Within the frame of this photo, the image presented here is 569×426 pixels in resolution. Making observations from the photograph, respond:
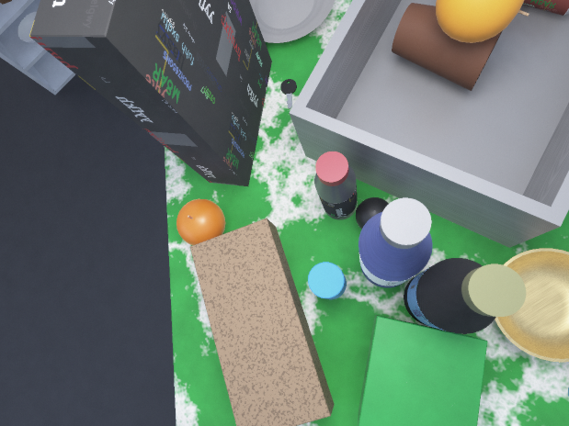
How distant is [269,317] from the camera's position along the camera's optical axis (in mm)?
427

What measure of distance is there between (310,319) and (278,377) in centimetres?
8.2

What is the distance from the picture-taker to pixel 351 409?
438 millimetres

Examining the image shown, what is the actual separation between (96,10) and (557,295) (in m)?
0.490

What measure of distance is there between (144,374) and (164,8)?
1206 mm

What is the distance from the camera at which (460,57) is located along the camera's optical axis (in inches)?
17.26

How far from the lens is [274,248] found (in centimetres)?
44.4

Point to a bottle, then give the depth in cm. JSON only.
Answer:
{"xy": [463, 295], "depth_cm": 24.4}

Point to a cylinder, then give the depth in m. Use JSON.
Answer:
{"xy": [326, 281], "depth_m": 0.418}

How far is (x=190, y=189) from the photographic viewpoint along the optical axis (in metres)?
0.540

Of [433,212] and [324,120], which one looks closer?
[324,120]

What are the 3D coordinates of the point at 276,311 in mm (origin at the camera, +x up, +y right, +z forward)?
(-108, -10, 427)

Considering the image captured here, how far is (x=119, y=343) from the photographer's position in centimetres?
126.9

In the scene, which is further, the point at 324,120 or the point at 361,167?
the point at 361,167

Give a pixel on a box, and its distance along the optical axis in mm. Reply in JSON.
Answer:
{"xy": [164, 46], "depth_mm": 294}

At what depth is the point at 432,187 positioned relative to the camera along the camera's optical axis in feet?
1.298

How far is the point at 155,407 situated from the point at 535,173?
1203 millimetres

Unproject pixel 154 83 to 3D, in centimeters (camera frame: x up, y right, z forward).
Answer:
(9.5, -9.5, 28.8)

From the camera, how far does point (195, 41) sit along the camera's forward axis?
1.115ft

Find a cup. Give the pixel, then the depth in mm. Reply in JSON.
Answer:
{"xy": [438, 48], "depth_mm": 447}
